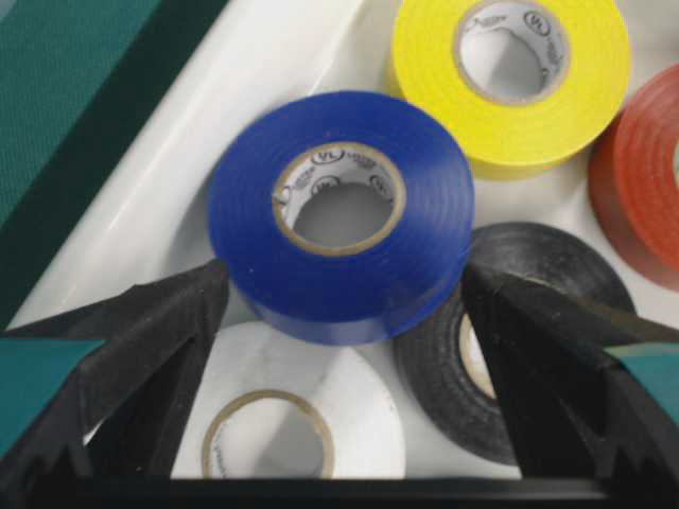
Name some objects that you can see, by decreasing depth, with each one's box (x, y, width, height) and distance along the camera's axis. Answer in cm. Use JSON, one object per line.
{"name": "white tape roll", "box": [173, 322, 232, 156], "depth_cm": 20.6}
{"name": "yellow tape roll", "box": [393, 0, 238, 179], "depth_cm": 20.6}
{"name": "red tape roll", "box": [589, 66, 90, 225], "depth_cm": 20.2}
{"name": "black tape roll", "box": [395, 223, 239, 241], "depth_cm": 19.1}

